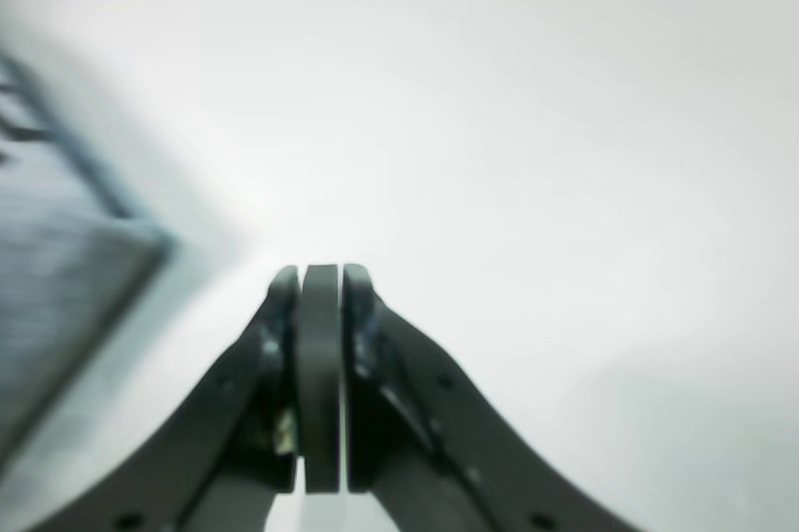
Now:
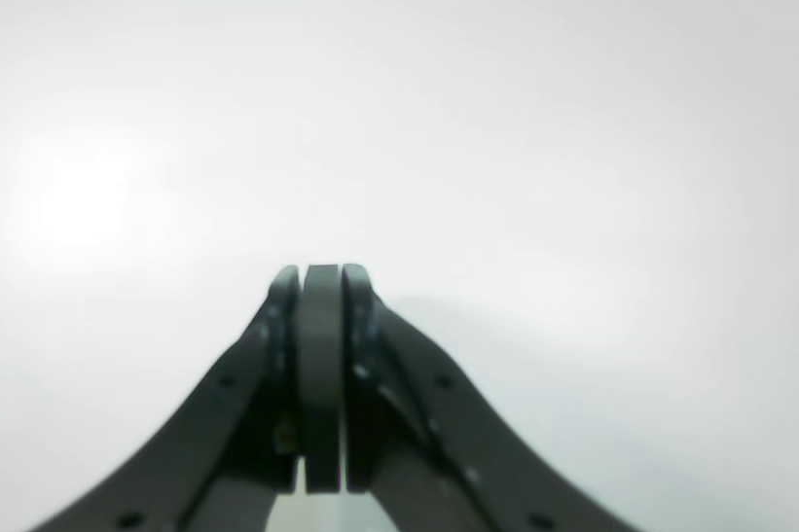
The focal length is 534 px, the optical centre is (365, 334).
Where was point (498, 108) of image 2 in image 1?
[418, 202]
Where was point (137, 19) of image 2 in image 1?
[189, 172]
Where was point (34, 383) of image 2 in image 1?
[140, 417]
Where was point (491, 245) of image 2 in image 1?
[424, 293]
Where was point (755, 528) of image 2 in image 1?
[626, 472]
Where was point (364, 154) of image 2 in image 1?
[337, 241]
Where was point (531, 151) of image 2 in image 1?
[442, 227]
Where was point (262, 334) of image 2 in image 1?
on the gripper
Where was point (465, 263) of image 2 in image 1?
[409, 306]
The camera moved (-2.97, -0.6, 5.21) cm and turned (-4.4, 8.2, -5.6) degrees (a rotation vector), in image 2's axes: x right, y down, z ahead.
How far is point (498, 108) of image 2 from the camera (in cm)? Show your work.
In image 1: (418, 202)
Lens distortion: small
With the camera's turn undone = (418, 202) rotated by (4.4, -8.2, 5.6) degrees = (357, 161)
Disparity in x = 357 - 498 = -141 px
Pixels from centre = 357 - 365 = -8 px
Depth = (focal length * move right - pixels from centre * move ahead) / disparity = (534 * (-2.97) - (-8) * 5.21) / (-141) = (-1585.98 - (-41.68)) / (-141) = -1544.3 / (-141) = 11.0 cm
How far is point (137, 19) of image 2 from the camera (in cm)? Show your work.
In image 1: (189, 172)
Lens distortion: small
With the camera's turn undone = (189, 172) rotated by (4.4, -8.2, 5.6) degrees = (114, 93)
Disparity in y = 93 - 19 = 74 px
Pixels from centre = 93 - 334 = -241 px
Depth = (focal length * move down - pixels from centre * move ahead) / disparity = (534 * (-0.6) - (-241) * 5.21) / 74 = (-320.4 - (-1255.61)) / 74 = 935.21 / 74 = 12.6 cm
